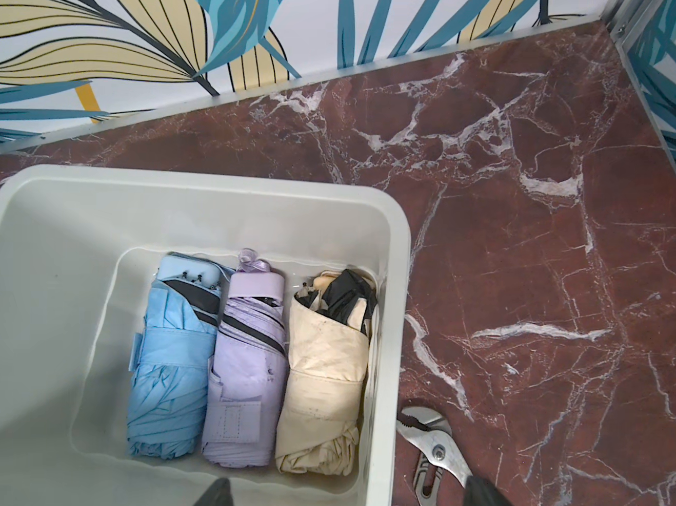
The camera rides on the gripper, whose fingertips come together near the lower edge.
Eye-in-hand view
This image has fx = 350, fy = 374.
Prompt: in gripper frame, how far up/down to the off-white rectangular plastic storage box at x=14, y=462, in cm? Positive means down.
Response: 12.0

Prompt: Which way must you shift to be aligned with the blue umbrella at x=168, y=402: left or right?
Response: left

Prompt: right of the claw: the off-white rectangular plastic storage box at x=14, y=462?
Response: No.

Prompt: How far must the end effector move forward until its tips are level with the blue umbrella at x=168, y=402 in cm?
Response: 16.3

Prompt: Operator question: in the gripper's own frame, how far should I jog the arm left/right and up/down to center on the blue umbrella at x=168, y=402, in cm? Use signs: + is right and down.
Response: -15.6, 11.7

